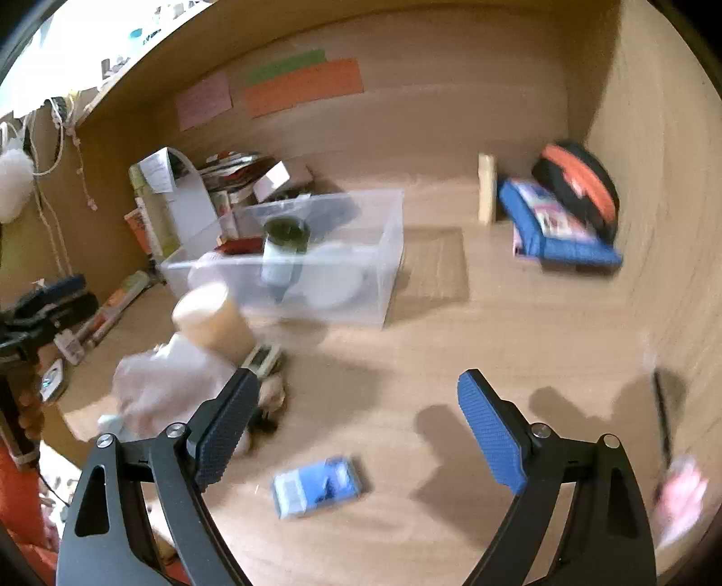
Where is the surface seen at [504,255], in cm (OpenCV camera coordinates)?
(17.6, -5.3, 29.7)

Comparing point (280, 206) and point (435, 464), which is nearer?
point (435, 464)

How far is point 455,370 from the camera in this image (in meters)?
0.191

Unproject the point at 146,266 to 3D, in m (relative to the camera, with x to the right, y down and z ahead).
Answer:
(-0.439, -0.070, 0.461)

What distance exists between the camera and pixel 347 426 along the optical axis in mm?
171

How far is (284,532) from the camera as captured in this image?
0.376 ft

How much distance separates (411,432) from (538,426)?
0.106 metres

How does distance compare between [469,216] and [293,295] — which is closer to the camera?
[293,295]

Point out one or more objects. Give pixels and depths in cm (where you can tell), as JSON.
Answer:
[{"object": "small blue packet", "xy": [318, 487], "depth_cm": 13.1}, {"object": "wooden desk", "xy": [451, 343], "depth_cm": 21.2}, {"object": "clear plastic bin", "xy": [343, 275]}]

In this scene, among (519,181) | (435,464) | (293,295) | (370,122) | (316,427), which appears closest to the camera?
(435,464)

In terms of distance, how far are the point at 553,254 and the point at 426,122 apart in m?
0.263

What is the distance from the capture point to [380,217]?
0.333 metres

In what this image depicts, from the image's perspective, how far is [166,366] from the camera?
160mm

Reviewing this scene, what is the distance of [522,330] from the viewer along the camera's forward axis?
0.206 metres

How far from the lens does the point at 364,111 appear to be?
1.153ft

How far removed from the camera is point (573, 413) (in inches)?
5.36

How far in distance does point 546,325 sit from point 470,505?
0.164 m

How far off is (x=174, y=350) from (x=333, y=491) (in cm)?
15.3
